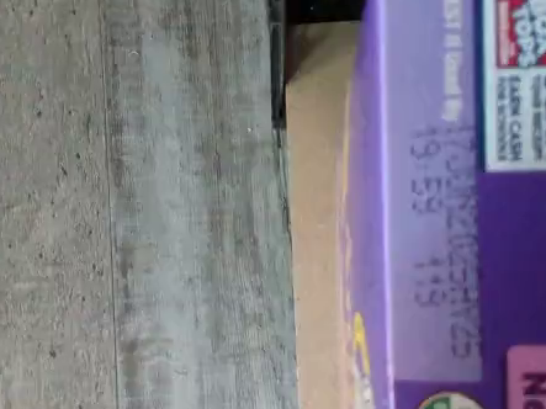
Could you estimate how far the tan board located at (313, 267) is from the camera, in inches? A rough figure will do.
Approximately 12 in.
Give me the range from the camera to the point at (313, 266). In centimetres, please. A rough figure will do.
The depth is 30 cm.
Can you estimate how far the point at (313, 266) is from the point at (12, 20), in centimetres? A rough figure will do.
They're about 20 cm apart.
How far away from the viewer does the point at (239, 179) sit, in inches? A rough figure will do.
It's about 15 in away.
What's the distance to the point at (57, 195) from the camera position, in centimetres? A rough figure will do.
That's 37 cm.
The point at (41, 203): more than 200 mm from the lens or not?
Yep.
